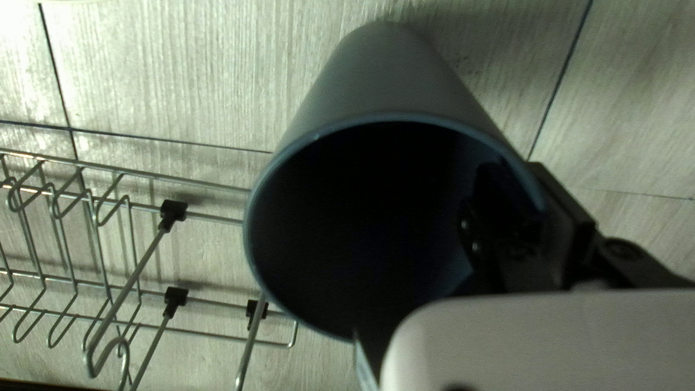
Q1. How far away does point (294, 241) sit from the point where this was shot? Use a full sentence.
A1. Point (294, 241) sits 0.158 metres from the camera.

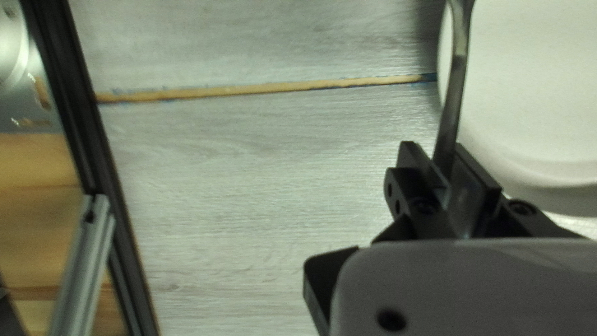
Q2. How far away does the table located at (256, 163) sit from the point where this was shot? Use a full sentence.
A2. The table located at (256, 163) sits 0.275 metres from the camera.

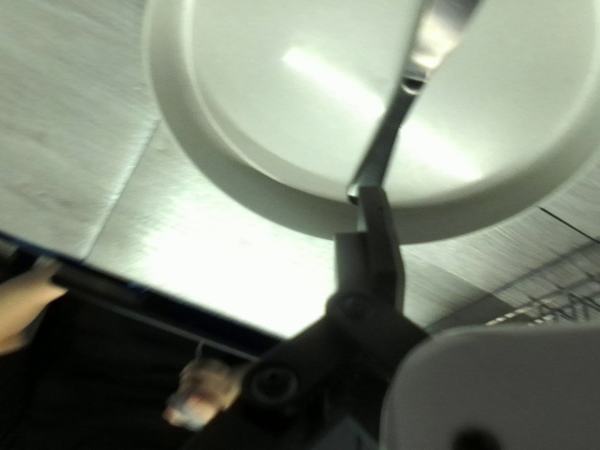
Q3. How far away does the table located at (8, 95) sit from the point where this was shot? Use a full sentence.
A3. The table located at (8, 95) sits 0.338 metres from the camera.

